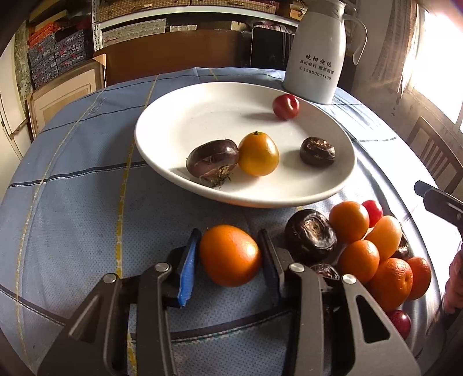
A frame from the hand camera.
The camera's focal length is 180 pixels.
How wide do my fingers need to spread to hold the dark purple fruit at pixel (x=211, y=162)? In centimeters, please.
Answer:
3.1 centimeters.
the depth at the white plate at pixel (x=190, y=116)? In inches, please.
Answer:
9.0 inches.
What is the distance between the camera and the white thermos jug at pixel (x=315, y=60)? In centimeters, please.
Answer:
28.1 centimeters.
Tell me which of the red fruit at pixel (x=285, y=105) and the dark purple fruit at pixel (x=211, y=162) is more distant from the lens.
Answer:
The red fruit.
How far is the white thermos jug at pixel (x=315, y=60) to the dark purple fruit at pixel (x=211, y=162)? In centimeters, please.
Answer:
37.1 centimeters.
